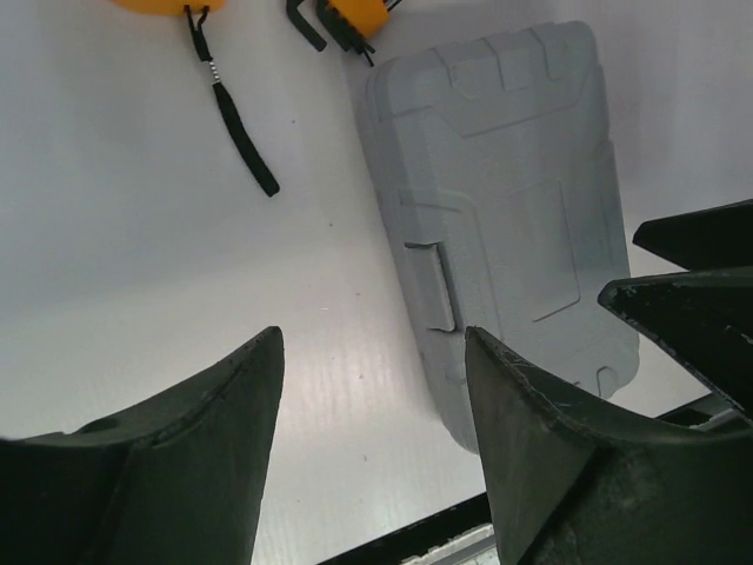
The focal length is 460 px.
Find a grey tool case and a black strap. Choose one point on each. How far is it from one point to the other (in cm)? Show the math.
Grey tool case: at (485, 132), depth: about 19.8 cm
Black strap: at (231, 118), depth: about 20.0 cm
Gap in the image plane: about 11.1 cm
Depth gap = 20.0 - 19.8 = 0.2 cm
Distance = sqrt(gap in the image plane^2 + depth gap^2) = sqrt(11.1^2 + 0.2^2) = 11.1 cm
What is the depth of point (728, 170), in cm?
33.8
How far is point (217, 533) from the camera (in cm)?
8.9
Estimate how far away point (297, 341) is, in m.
0.228
